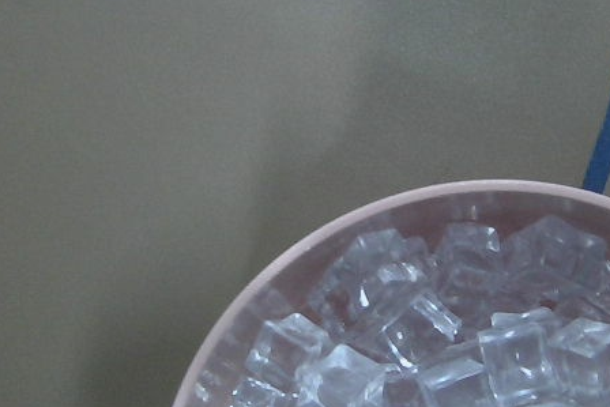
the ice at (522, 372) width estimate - 0.9 inches.
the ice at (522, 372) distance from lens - 8.6 inches.
